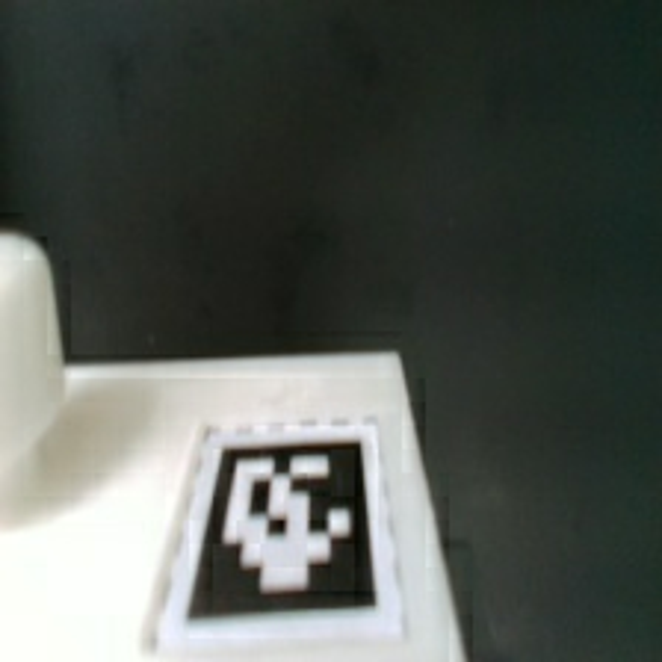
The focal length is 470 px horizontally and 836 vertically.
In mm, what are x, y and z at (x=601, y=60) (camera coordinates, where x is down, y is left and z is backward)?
(-40, -72, -127)

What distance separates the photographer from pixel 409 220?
132 millimetres

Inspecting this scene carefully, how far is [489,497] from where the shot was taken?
0.15 m

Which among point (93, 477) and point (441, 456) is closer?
point (93, 477)

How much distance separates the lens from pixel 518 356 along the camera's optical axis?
0.457 ft

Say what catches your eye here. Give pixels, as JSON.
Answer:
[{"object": "tray", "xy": [285, 527]}]

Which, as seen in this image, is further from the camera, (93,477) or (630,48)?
(630,48)

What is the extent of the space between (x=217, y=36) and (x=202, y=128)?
14 mm

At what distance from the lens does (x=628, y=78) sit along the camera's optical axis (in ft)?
0.42

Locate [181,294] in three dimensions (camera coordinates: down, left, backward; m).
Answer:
(-0.005, 0.044, -0.135)

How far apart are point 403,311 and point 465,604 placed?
6.0cm

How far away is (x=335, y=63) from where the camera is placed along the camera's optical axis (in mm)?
125

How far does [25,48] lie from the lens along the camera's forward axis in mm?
124

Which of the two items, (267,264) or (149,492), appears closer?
(149,492)

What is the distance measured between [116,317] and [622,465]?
6.10 inches

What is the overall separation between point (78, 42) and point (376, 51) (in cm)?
7.9

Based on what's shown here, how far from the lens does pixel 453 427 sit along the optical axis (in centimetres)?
14.3

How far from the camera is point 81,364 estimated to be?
0.14m
